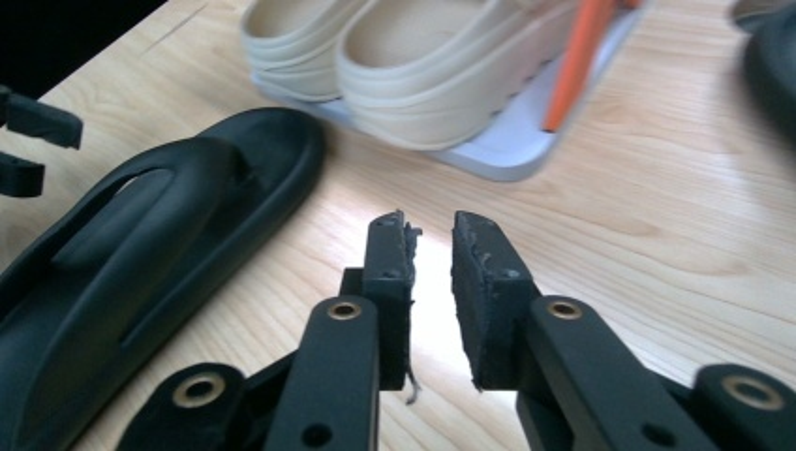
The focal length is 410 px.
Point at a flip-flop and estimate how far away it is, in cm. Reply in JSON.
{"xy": [121, 271], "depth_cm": 18.1}
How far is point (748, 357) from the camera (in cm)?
14.7
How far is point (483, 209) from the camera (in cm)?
21.1
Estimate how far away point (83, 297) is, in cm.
17.5
